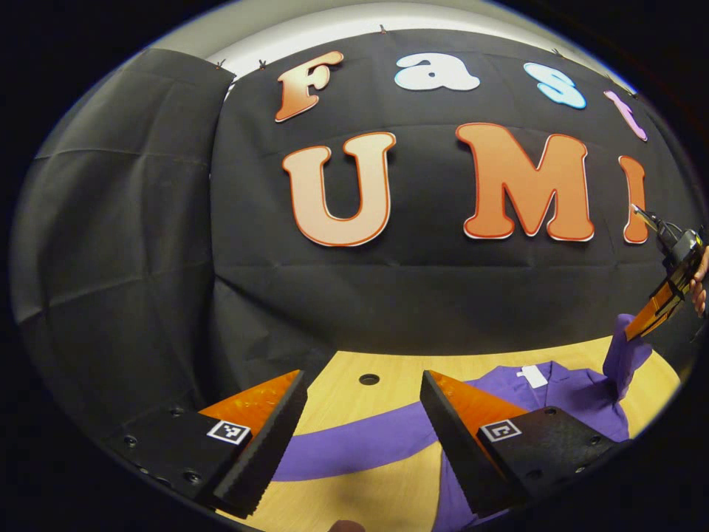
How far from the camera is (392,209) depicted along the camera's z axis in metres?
0.591

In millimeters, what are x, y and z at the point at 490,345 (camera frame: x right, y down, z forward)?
(427, 284, 619)

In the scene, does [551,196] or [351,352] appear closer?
[551,196]

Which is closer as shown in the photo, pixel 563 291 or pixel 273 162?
pixel 563 291

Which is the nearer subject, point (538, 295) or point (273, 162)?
point (538, 295)

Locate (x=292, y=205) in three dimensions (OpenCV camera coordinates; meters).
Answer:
(-0.192, -0.215, 0.695)

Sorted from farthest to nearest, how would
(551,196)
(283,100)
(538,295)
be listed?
1. (283,100)
2. (538,295)
3. (551,196)

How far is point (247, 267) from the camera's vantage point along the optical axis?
789mm

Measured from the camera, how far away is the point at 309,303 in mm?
761

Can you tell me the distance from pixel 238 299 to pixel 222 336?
183mm

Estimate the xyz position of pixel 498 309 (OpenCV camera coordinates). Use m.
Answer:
(0.407, 0.140, 0.572)

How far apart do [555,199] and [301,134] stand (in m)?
0.762

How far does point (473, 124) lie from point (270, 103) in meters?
0.698

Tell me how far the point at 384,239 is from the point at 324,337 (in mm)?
445

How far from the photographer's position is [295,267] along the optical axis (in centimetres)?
74.5

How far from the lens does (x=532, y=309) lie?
53.4cm

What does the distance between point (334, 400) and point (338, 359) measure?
0.219 m

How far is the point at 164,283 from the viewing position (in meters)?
0.557

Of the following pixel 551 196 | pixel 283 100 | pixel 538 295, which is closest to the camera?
pixel 551 196

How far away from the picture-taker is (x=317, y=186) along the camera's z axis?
65.0 cm

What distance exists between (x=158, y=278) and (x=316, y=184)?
0.586m

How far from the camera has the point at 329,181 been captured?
2.081 ft

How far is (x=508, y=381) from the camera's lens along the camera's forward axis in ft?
1.473
